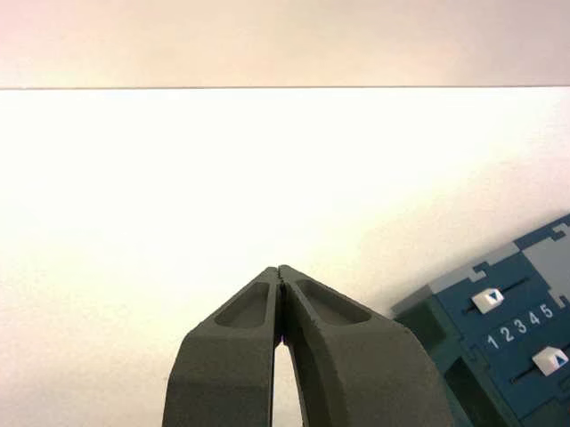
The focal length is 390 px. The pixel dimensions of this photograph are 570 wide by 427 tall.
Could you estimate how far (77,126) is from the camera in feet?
1.464

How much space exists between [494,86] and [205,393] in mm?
666

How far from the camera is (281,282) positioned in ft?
0.406

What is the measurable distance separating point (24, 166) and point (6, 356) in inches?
8.13

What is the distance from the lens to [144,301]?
0.359m

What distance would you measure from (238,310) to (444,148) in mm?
491

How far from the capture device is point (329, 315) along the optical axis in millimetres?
96

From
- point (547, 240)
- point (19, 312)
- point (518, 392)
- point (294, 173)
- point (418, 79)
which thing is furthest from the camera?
point (418, 79)

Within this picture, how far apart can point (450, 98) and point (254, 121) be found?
0.291 m

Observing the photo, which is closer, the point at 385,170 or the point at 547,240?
the point at 547,240

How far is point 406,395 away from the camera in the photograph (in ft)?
0.233

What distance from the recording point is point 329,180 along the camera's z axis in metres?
0.466

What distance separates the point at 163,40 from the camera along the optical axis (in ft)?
1.459

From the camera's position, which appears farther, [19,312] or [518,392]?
[19,312]

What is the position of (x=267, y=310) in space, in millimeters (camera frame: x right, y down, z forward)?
(-5, 25, 100)

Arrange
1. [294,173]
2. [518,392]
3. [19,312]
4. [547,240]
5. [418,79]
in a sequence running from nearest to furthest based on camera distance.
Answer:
[518,392] < [19,312] < [547,240] < [294,173] < [418,79]

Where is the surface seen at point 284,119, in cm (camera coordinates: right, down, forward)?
(-0.1, -12.2, 50.4)

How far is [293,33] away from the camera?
1.540 ft

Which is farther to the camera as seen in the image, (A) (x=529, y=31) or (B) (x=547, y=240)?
(A) (x=529, y=31)

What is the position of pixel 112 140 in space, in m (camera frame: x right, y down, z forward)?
(-0.206, -0.088, 0.445)

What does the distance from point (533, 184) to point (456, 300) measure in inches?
11.20

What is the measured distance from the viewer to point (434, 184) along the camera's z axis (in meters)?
0.489

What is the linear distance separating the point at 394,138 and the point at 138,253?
1.146ft
